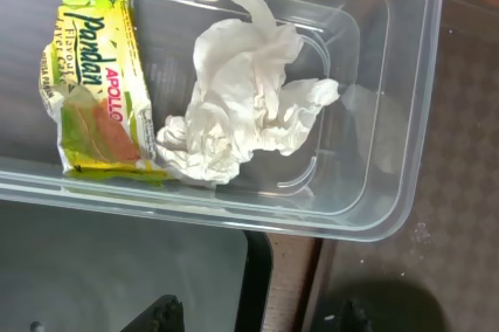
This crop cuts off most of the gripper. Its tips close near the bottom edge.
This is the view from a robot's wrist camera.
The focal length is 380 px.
the white tissue near 250,115 forward separation from fingertips along the approach axis: 5.0 inches.
end effector aim correction toward the white tissue near 250,115: 0.2 inches to the left, 0.6 inches up.
